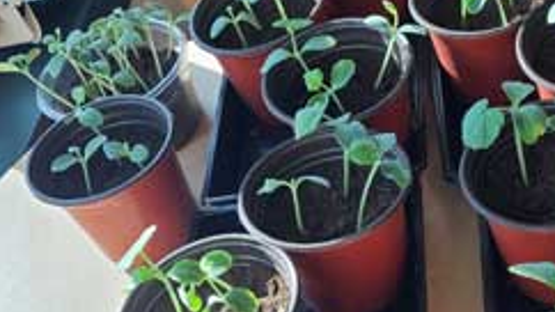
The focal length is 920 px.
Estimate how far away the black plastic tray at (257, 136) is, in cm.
116.4
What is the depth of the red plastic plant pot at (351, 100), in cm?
108.6
